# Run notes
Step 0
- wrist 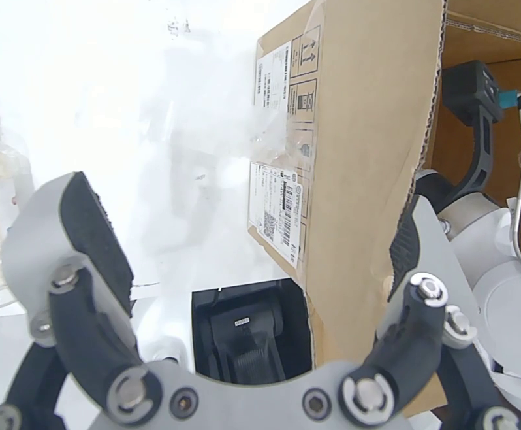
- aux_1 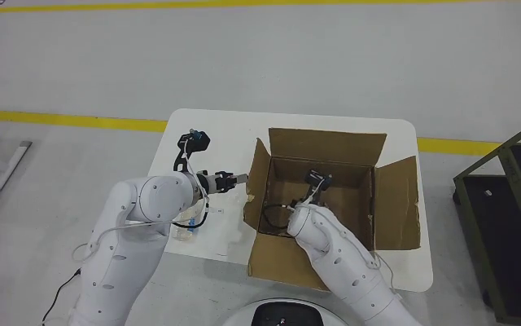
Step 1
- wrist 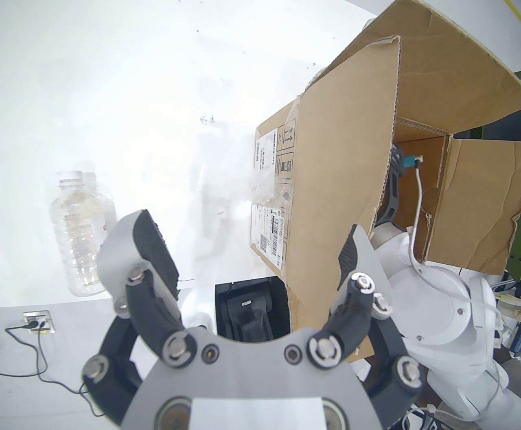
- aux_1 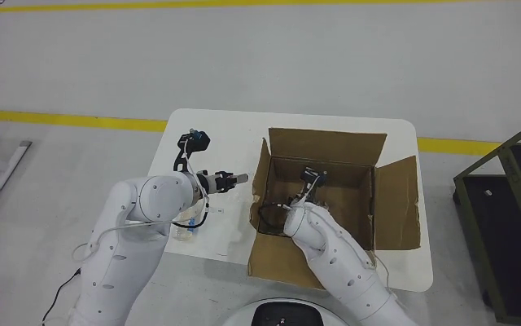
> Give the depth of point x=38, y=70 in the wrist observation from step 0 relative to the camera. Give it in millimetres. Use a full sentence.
The camera is separated from point x=38, y=70 in the wrist observation from step 0 by 283 mm.
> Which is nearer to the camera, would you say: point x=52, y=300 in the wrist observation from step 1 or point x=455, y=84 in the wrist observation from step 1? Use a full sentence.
Point x=52, y=300 in the wrist observation from step 1 and point x=455, y=84 in the wrist observation from step 1 differ in depth, and the closer of them is point x=455, y=84 in the wrist observation from step 1.
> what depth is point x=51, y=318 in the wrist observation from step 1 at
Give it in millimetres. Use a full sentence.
The distance between the lens and point x=51, y=318 in the wrist observation from step 1 is 797 mm.
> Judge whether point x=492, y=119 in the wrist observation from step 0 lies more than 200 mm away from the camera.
Yes.
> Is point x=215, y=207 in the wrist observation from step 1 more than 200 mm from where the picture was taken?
Yes.
